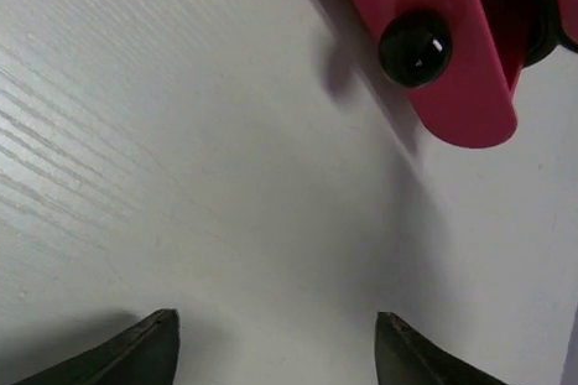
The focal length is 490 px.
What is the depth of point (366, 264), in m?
0.26
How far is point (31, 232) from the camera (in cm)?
12.9
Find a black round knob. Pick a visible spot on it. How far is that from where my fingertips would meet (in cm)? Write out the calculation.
Where the fingertips would meet: pixel (273, 321), depth ≈ 14.9 cm
Black round knob: pixel (415, 46), depth ≈ 19.3 cm
Forward = object depth - fingertip depth = 19.3 - 14.9 = 4.4 cm
Right of the fingertips ≈ 5.5 cm
Down from the fingertips ≈ -10.5 cm
Distance = sqrt(forward^2 + right^2 + down^2) = sqrt(4.4^2 + 5.5^2 + (-10.5)^2) = 12.6 cm
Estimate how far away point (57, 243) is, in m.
0.14
